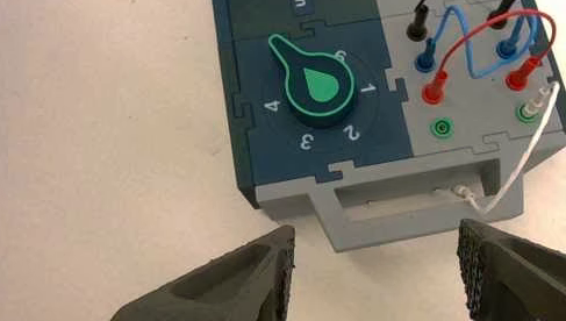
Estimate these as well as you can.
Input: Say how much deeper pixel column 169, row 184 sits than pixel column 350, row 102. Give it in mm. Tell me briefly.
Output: Something like 106mm.
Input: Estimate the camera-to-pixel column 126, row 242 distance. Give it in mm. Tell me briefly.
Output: Somewhere near 394mm.
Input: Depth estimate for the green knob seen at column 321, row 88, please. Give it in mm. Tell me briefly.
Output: Somewhere near 295mm.
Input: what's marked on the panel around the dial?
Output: there are light-coloured numbers printed around it.
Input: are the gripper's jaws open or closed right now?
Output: open
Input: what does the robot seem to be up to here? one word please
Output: manipulating
